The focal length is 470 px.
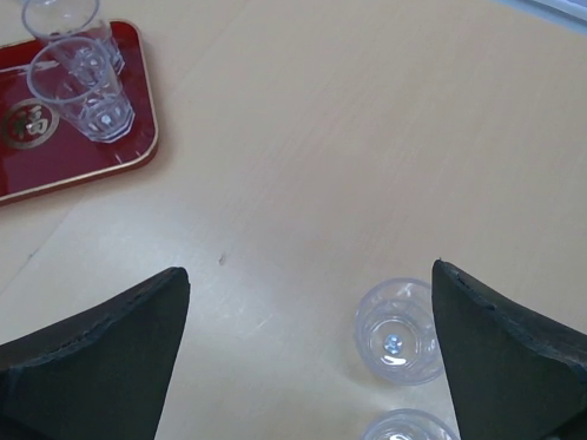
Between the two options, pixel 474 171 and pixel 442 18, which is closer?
pixel 474 171

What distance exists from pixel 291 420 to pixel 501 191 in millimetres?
244

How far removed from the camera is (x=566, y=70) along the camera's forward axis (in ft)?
1.369

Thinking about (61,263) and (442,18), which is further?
(442,18)

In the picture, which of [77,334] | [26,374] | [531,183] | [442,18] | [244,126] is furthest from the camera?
[442,18]

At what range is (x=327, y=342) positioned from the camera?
0.344 metres

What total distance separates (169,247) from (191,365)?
96 millimetres

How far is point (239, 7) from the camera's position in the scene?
47.8 cm

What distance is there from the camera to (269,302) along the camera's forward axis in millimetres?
359

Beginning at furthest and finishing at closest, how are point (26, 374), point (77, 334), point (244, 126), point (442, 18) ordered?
point (442, 18) > point (244, 126) > point (77, 334) > point (26, 374)

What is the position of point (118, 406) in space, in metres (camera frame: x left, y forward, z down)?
(0.037, 0.101, 0.040)

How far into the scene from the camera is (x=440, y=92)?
0.419m

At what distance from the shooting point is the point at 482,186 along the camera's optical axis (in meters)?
0.380

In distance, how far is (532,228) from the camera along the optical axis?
1.190 feet

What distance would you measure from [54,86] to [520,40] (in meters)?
0.426

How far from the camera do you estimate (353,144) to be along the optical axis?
15.97 inches

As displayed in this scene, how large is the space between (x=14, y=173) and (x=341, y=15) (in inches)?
13.27

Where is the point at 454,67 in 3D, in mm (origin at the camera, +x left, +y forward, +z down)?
(-152, 428, -144)

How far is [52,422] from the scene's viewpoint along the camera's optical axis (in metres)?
0.078

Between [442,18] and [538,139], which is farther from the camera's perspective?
[442,18]

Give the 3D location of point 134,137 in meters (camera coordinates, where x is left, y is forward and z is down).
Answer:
(0.140, 0.420, -0.073)

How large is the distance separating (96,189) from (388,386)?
0.289 m
